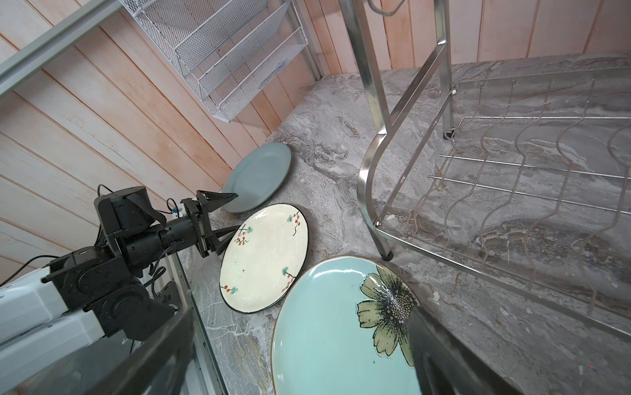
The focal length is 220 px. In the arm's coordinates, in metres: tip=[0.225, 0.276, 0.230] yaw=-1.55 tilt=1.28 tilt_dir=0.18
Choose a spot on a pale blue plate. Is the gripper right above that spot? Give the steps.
Pale blue plate: at (327, 358)
Spot straight below the gripper: (401, 384)
Gap right in the picture ≈ -0.081 m
Gap up in the picture ≈ 0.027 m
Picture right, in the arm's axes = (cos(yaw), sin(yaw)) = (cos(-1.55), sin(-1.55)) = (0.021, -1.000)
Picture up, in the arm's axes = (-sin(yaw), cos(yaw)) = (1.000, 0.021)
Move = gap right × picture right + gap up × picture up = -0.081 × (0.021, -1.000) + 0.027 × (1.000, 0.021) = (0.025, 0.082) m
Target = tip + move = (0.225, 0.276) + (0.025, 0.082) = (0.250, 0.358) m
Length of the move = √(0.025² + 0.082²) = 0.086 m
Lined up (within 0.02 m)? 0.086 ≥ 0.02, so no
